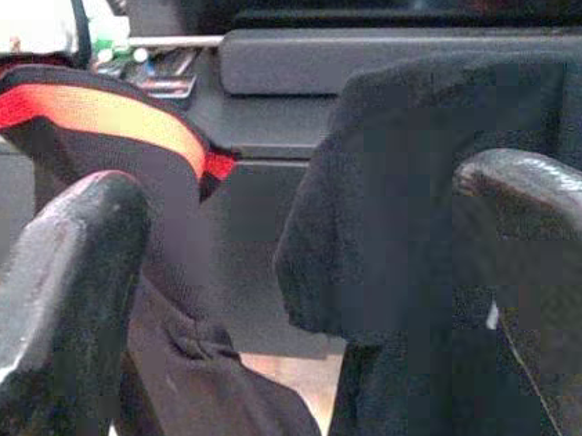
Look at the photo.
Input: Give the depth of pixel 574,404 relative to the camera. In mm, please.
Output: Depth: 80 millimeters.
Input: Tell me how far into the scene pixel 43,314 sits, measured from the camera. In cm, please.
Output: Close to 5.8 centimeters.
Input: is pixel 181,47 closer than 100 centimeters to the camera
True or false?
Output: True.
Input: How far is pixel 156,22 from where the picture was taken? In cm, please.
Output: Roughly 81.8 centimeters.
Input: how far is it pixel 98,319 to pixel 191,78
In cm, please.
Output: The distance is about 72.7 centimeters.
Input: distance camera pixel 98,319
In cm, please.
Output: It's about 6.8 centimeters away.
